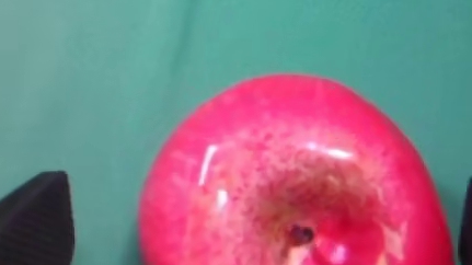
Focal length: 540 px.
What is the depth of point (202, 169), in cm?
11.7
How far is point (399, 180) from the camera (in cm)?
11.2
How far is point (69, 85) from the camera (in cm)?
19.2
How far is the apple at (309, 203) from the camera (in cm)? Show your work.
Actual size ≈ 6.6 cm
Endpoints: (140, 203), (439, 203)
Size in pixels = 439 − 140 = 299 px
Distance = focal length × actual size / size in pixels = 540 × 6.6 / 299 = 11.9 cm
